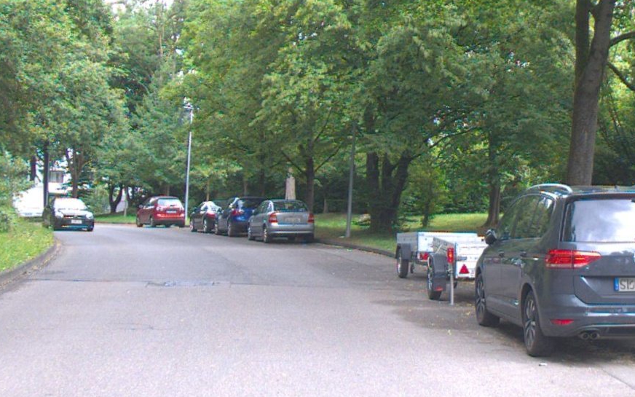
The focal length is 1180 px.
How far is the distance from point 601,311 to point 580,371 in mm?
620

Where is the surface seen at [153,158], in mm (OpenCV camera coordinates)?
(-9876, -2287, 71789)

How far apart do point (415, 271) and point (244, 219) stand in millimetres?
21839

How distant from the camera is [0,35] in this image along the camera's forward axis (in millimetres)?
33400

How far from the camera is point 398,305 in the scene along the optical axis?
16.5 m

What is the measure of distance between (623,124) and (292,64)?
12.0 meters

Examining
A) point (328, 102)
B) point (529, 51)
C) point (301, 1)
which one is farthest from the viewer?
point (529, 51)

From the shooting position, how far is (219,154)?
5610cm

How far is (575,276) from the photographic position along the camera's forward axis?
35.3 ft

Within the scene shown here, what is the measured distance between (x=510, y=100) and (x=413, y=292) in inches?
745

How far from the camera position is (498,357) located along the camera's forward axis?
36.8 feet

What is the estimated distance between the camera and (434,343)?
12219 millimetres

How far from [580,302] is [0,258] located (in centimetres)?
1333

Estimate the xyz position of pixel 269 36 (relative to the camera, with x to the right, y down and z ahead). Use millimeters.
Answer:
(-1752, -5719, 43839)

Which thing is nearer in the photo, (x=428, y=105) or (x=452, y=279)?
(x=452, y=279)

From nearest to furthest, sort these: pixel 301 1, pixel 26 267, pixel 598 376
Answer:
1. pixel 598 376
2. pixel 26 267
3. pixel 301 1

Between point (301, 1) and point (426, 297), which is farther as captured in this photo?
point (301, 1)

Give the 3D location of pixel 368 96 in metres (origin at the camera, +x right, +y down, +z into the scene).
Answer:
(1.56, -2.96, 35.76)

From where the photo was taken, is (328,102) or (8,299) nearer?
(8,299)

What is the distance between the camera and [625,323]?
10.7 metres

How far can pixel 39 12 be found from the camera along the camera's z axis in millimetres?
32017

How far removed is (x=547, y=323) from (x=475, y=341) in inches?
57.9

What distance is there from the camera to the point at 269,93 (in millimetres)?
36668
